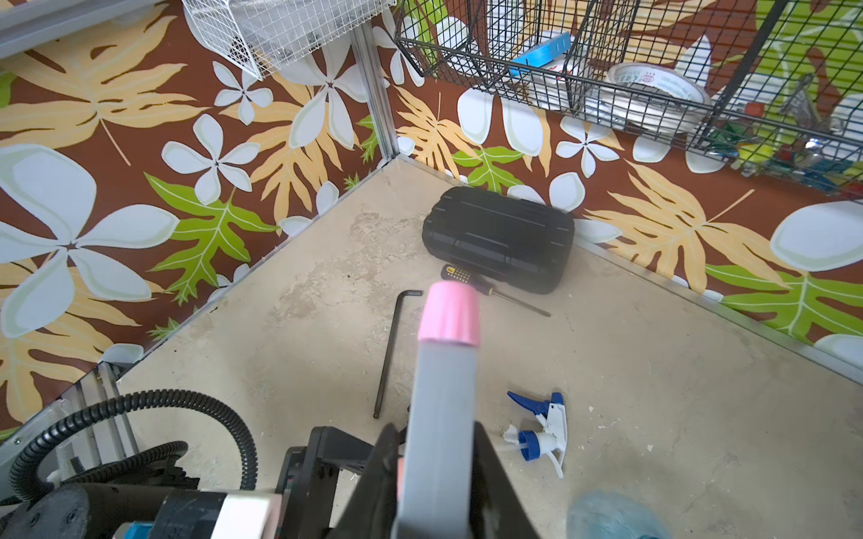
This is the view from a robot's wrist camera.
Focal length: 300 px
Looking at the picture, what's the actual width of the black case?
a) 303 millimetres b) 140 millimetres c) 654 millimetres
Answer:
b
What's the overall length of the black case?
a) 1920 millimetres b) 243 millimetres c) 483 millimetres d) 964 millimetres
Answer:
b
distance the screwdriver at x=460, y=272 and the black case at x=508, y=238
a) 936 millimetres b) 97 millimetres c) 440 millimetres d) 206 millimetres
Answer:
b
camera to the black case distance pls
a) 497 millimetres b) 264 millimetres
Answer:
a
